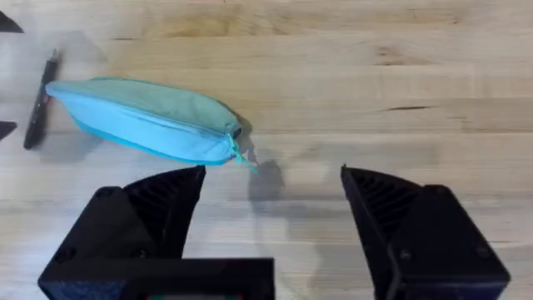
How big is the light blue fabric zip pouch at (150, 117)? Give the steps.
Physical size ≈ 21.4 cm
Endpoints: (48, 94), (234, 137)
Size in the image = √((234 - 48)² + (137 - 94)²) = 191 px
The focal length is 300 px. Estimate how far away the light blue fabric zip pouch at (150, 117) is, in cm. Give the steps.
Distance from the camera = focal length × physical size / size in the image = 300 × 21.4 / 191 = 33.6 cm
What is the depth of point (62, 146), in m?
0.428
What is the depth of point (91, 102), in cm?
33.3
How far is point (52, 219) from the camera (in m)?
0.422
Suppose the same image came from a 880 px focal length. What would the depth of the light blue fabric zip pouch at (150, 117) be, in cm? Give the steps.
Distance from the camera = focal length × physical size / size in the image = 880 × 21.4 / 191 = 98.6 cm
